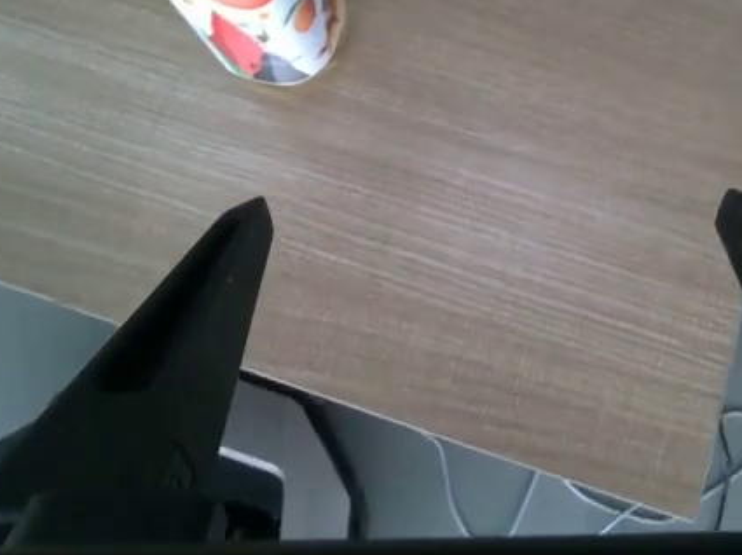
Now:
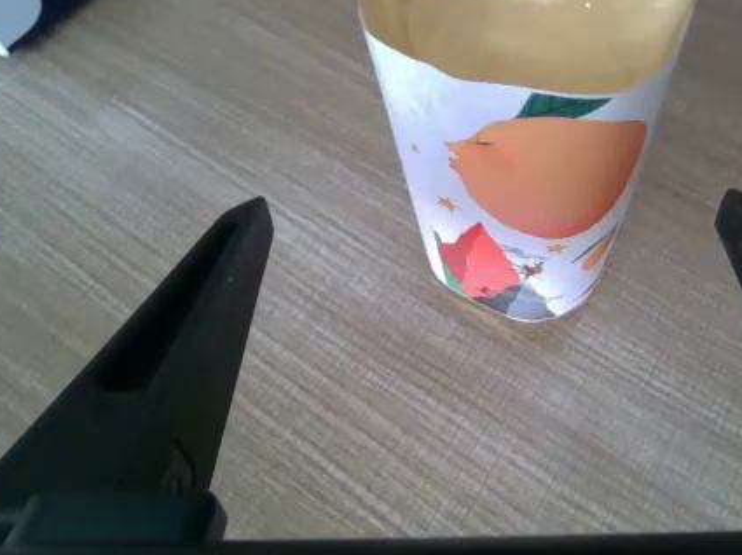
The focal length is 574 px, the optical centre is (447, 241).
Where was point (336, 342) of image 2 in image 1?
[176, 134]
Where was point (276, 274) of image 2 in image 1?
[122, 100]
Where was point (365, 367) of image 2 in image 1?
[200, 144]
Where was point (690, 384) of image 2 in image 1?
[412, 105]
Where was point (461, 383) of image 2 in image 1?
[265, 138]
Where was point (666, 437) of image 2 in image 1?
[398, 139]
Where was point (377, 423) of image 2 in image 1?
[216, 175]
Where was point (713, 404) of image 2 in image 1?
[427, 113]
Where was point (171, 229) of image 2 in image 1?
[33, 87]
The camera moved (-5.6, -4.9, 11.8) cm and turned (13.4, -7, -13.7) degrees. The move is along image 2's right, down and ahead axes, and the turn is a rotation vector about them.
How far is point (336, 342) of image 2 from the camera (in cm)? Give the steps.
Same point in image 1: (176, 134)
Lens distortion: small
Without the rotation = (176, 134) rotated by (-13.4, 7, 13.7) degrees = (278, 221)
Disparity in y = 221 - 342 = -121 px
Pixels from centre = 221 - 241 = -20 px
Depth = (focal length * move down - pixels from centre * move ahead) / disparity = (574 * (-4.9) - (-20) * 11.8) / (-121) = (-2812.6 - (-236)) / (-121) = -2576.6 / (-121) = 21.3 cm
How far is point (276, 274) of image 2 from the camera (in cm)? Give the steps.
Same point in image 1: (122, 100)
Lens distortion: small
Without the rotation = (122, 100) rotated by (-13.4, 7, 13.7) degrees = (242, 182)
Disparity in y = 182 - 274 = -92 px
Pixels from centre = 182 - 241 = -59 px
Depth = (focal length * move down - pixels from centre * move ahead) / disparity = (574 * (-4.9) - (-59) * 11.8) / (-92) = (-2812.6 - (-696.2)) / (-92) = -2116.4 / (-92) = 23.0 cm
